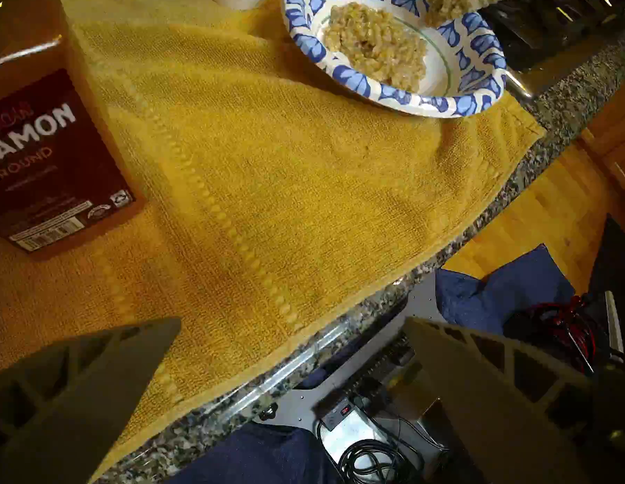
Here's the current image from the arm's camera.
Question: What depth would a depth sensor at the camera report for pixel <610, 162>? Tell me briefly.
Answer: The camera sees pixel <610, 162> at a depth of 1.495 meters.

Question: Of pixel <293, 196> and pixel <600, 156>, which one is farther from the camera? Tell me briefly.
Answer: Looking at pixel <600, 156> and pixel <293, 196>, the one further back is pixel <600, 156>.

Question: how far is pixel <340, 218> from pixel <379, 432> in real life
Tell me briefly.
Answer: Pixel <379, 432> and pixel <340, 218> are 0.883 meters apart.

